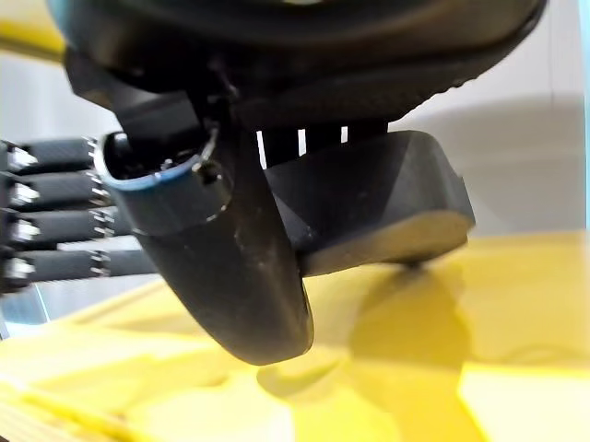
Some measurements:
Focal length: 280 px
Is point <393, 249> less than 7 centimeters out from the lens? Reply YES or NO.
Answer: NO
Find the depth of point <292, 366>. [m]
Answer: 0.126 meters
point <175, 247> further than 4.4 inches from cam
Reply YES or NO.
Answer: NO
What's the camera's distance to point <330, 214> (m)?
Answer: 0.103 meters
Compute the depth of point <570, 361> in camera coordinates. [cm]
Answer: 11.7 centimeters
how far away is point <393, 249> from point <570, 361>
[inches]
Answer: 3.6 inches
